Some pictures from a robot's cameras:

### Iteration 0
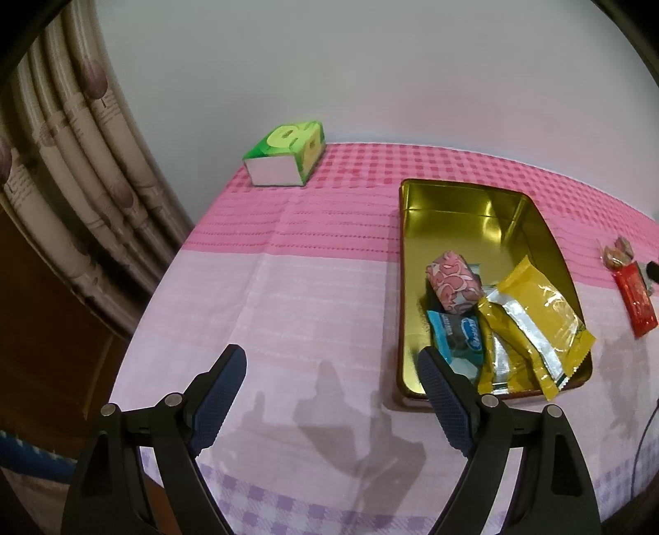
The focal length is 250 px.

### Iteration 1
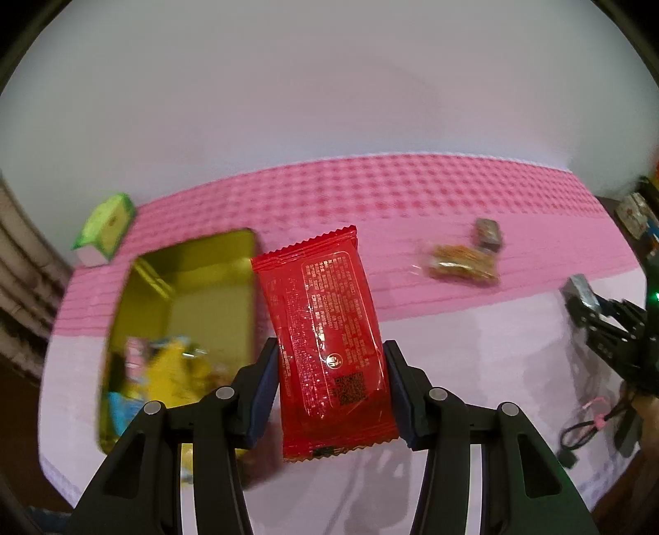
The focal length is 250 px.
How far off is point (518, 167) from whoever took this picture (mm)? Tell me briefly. About 366 millimetres.
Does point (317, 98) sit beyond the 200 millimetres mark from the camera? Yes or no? Yes.
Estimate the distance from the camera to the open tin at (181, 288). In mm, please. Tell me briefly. Approximately 264 millimetres.
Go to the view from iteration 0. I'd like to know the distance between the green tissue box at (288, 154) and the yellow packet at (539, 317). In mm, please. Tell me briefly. About 347 millimetres apart.
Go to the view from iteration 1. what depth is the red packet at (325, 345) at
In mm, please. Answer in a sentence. That's 103 millimetres.
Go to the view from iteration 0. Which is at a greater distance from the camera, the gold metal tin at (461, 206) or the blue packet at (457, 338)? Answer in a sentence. The farther one is the gold metal tin.
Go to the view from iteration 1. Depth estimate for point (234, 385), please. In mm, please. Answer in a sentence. The depth is 79 millimetres.
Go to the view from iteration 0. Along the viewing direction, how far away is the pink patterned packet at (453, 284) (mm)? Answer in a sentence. The depth is 180 millimetres.
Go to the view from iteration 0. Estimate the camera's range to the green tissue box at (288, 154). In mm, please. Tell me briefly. 324 millimetres or so.
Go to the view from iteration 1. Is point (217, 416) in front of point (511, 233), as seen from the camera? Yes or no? Yes.
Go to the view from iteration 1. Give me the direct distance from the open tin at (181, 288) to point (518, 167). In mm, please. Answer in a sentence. The distance is about 610 millimetres.
